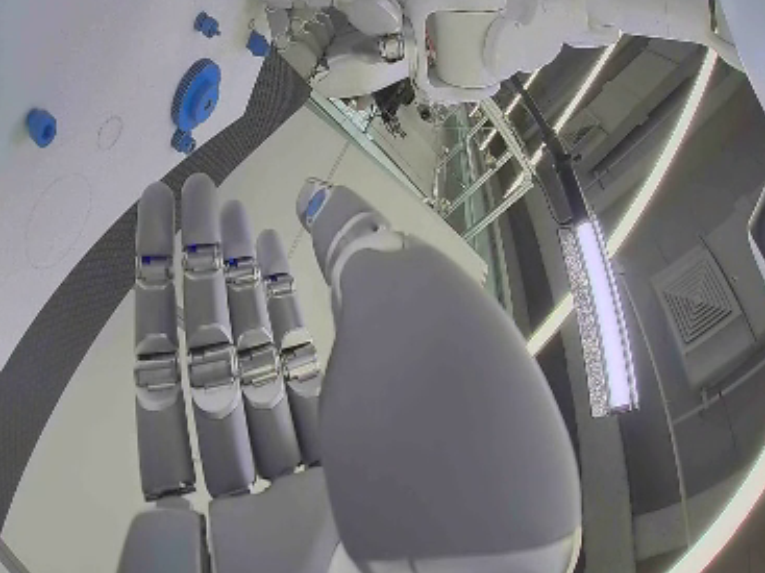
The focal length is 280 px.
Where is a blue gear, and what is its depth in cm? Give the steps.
Position in the image: (196, 94)
Edge pixels: (181, 127), (212, 63)
Apparent size = √((212 - 181)² + (127 - 63)²) = 71 px
Real size ≈ 5.7 cm
Depth = focal length · real size / apparent size = 280 · 5.7 / 71 = 22.5 cm
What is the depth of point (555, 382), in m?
2.049
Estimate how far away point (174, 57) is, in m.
0.169
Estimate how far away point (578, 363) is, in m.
1.917
